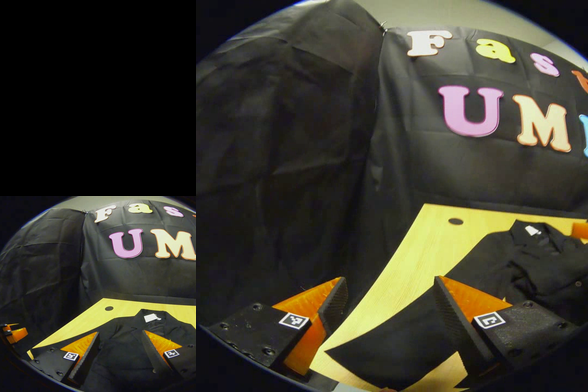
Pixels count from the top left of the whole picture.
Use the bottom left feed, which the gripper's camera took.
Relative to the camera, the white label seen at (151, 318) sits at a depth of 363 millimeters.
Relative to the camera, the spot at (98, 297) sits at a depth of 1020 millimeters.
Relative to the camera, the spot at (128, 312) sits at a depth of 472 millimeters.
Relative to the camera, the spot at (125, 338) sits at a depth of 287 millimeters.
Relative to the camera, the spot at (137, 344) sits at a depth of 238 millimeters.
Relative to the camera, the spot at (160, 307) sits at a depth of 439 millimeters.
